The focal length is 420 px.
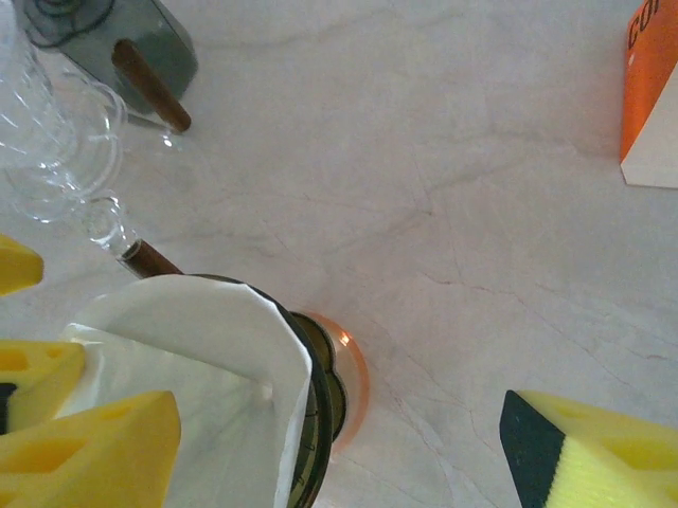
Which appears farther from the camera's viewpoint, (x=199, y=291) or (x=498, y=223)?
(x=498, y=223)

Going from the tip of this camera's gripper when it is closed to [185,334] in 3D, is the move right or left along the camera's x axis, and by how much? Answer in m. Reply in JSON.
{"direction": "left", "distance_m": 0.061}

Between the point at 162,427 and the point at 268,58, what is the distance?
0.356 metres

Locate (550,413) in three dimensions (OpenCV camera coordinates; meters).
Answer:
(0.040, 0.029, 0.077)

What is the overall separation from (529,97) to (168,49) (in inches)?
11.46

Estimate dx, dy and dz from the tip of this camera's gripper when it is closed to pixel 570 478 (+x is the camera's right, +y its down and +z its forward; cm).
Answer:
(3.7, 0.2, -2.5)

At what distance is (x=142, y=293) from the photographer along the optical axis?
148 mm

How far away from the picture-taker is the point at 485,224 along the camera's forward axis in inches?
12.02

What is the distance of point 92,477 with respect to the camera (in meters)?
0.063

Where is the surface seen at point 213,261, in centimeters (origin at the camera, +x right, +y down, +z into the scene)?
(-9.9, 0.5, 34.1)

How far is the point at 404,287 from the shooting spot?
1.009 ft

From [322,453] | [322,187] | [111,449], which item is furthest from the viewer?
[322,187]

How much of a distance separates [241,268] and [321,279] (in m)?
0.067

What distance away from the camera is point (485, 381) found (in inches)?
11.19

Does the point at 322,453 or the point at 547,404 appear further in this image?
the point at 322,453

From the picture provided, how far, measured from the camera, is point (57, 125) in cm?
22.4

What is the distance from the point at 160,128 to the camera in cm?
37.8

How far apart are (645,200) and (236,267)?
0.997 ft

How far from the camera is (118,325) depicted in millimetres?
157

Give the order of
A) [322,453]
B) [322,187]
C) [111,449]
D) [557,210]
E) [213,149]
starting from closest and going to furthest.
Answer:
[111,449] < [322,453] < [557,210] < [322,187] < [213,149]

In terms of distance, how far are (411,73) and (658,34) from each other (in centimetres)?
16.2

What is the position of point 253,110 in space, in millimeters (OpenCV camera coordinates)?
(-70, -127, 363)

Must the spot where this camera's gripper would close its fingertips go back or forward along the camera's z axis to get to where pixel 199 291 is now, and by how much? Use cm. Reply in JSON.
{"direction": "forward", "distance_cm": 5.5}

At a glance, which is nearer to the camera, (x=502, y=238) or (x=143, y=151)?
(x=502, y=238)

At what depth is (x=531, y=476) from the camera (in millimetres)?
81

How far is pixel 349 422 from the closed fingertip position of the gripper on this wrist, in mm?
218

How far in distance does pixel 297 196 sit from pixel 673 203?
10.61 inches
